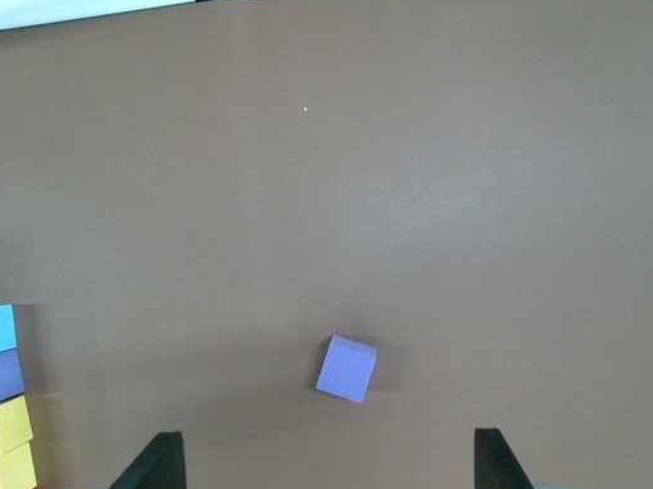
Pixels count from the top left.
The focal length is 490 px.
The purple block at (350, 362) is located 0.44 m from the end effector's fingertips.
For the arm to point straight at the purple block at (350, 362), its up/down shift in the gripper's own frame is 0.12 m down.
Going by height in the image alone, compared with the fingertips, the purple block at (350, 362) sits higher.
